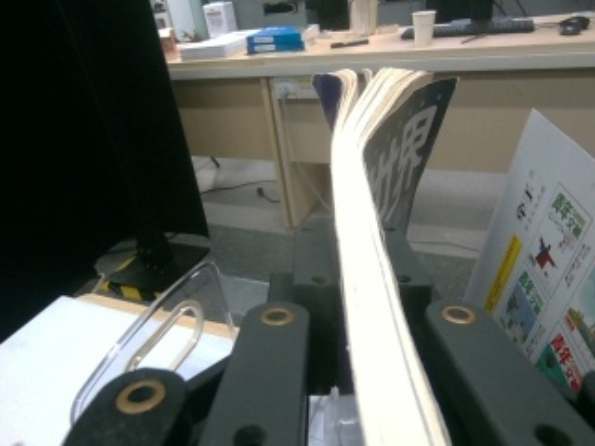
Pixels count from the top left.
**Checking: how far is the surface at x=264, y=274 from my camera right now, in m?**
1.56 meters

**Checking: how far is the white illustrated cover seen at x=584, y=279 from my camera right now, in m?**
0.12 meters

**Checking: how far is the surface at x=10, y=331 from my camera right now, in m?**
1.29 meters

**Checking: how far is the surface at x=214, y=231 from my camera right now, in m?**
1.88 meters

